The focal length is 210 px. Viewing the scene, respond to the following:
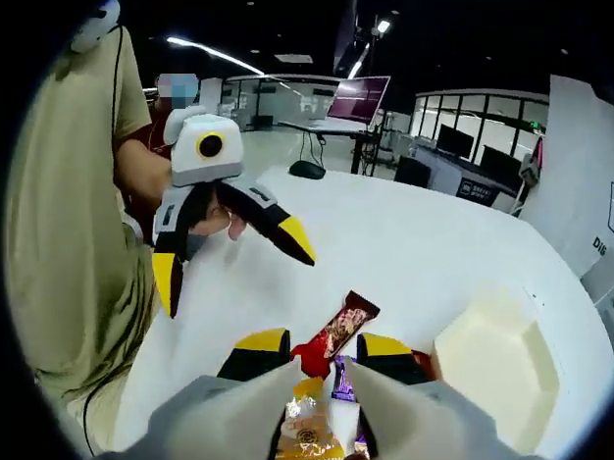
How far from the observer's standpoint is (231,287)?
21.3cm

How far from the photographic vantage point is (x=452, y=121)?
133.13 inches

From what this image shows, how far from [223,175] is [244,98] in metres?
5.72

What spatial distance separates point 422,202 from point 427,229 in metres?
0.15

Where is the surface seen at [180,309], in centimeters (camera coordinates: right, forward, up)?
(-13.5, 17.8, -8.1)

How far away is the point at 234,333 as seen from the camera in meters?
0.17

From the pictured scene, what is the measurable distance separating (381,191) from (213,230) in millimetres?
421

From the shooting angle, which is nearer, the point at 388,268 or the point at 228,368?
the point at 228,368

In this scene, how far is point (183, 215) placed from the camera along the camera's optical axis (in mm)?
165

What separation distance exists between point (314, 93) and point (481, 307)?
532.5 cm

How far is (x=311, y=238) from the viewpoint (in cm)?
30.4

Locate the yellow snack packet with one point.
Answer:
[307, 431]

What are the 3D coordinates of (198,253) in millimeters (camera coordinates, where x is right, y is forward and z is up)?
(-149, 256, -31)

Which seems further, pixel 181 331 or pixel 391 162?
pixel 391 162

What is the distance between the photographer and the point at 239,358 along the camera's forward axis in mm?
70

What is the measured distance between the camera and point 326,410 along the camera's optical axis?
4.15 inches

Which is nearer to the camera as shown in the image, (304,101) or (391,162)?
(391,162)

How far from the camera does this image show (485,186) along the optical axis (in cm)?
151.4
